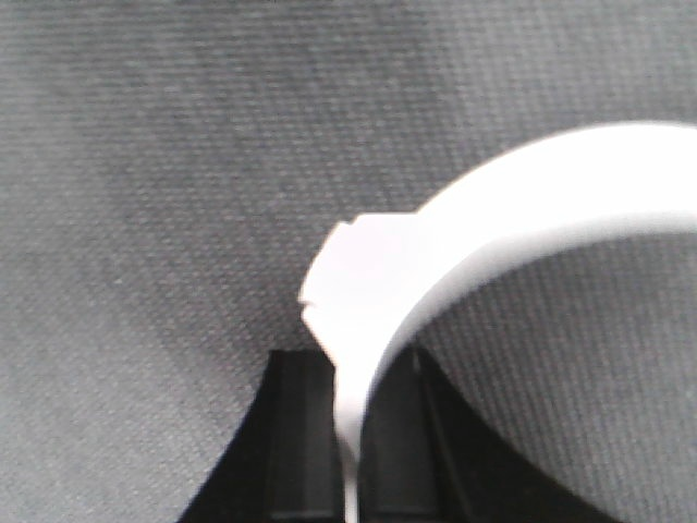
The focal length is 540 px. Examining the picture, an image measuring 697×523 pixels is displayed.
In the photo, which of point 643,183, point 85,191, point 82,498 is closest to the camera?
point 643,183

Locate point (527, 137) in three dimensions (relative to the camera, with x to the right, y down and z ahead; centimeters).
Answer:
(3.6, -2.1, 10.8)

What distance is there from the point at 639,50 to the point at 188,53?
0.280 ft

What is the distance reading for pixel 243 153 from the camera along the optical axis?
0.366 feet

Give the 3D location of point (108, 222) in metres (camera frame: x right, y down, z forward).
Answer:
(-0.052, -0.005, 0.118)

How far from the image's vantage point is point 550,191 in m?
0.093

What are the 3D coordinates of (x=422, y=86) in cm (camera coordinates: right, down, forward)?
(1.4, -3.1, 10.6)

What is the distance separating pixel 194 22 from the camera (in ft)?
0.340

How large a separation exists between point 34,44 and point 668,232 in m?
0.124

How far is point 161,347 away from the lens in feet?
0.417

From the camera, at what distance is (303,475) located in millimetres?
77

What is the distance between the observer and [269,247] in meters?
0.118

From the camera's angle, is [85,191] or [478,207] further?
[85,191]

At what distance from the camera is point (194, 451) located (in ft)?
0.440

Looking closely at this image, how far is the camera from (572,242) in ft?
0.323

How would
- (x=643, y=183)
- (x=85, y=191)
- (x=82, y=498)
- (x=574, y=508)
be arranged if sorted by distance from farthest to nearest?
1. (x=82, y=498)
2. (x=85, y=191)
3. (x=643, y=183)
4. (x=574, y=508)

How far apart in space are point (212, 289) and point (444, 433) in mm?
64

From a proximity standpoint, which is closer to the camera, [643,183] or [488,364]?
[643,183]

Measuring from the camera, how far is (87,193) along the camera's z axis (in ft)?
0.379

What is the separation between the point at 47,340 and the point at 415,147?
0.307 feet

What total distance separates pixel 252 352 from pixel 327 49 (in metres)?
0.069

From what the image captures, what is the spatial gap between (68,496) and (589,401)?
13.2 cm
